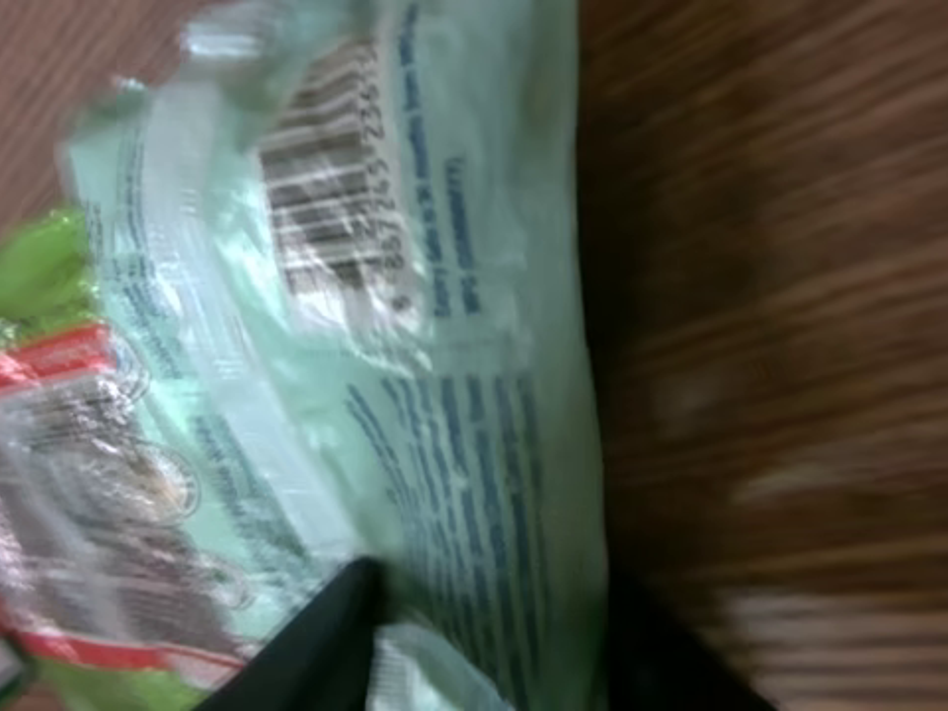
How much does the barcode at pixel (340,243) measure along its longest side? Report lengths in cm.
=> 2.7 centimetres
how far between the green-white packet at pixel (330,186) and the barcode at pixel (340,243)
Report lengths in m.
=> 0.006 metres
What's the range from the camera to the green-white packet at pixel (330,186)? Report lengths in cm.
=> 6.5 centimetres
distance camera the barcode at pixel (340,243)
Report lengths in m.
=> 0.066 metres
